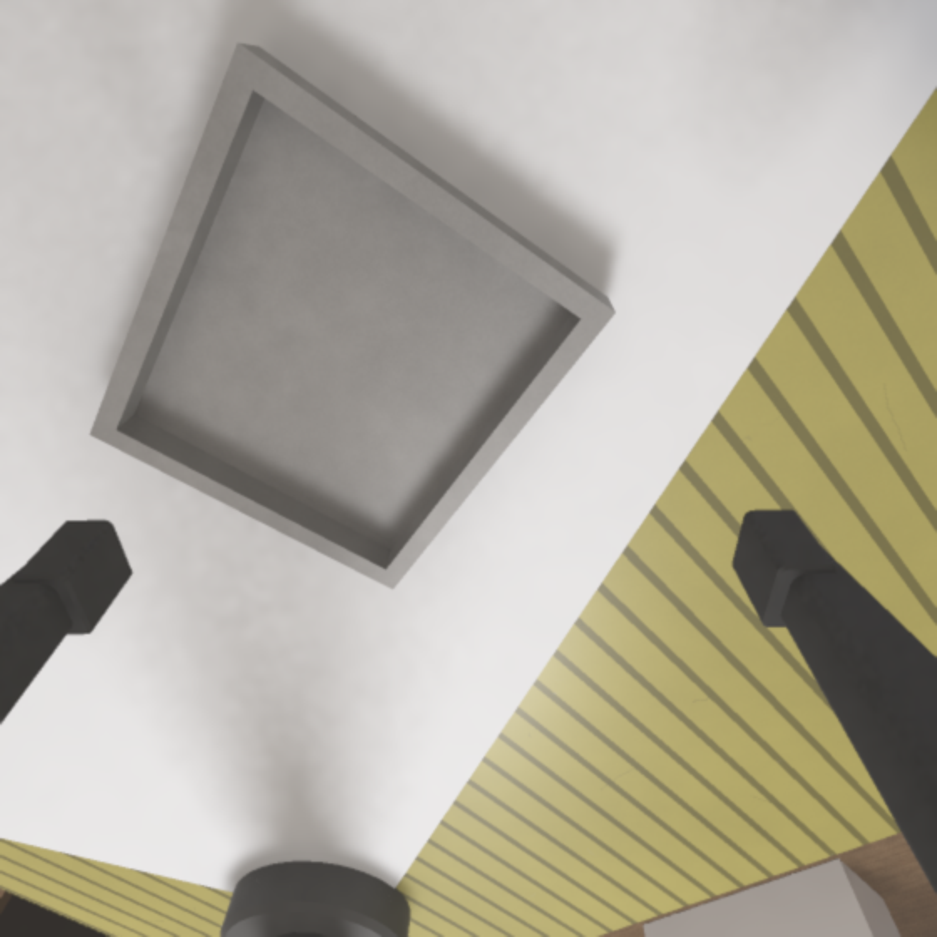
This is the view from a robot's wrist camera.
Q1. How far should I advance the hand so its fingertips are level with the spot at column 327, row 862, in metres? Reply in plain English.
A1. Only counting the approach direction, the spot at column 327, row 862 is forward of the fingertip plane by 0.067 metres.

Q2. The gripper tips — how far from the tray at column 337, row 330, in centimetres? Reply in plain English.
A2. Right now, the tray at column 337, row 330 is 7.3 centimetres from the gripper tips.

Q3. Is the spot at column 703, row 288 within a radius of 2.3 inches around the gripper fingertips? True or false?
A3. False

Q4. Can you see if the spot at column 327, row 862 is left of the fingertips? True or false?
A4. True

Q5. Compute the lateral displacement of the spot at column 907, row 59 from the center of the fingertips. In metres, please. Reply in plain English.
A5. The lateral move that lines the hand up with the spot at column 907, row 59 is 0.094 metres to the right.

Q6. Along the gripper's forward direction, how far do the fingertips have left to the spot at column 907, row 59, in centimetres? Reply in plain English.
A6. Looking down the gripper's axis, the fingertips are behind the spot at column 907, row 59 by 6.6 centimetres.

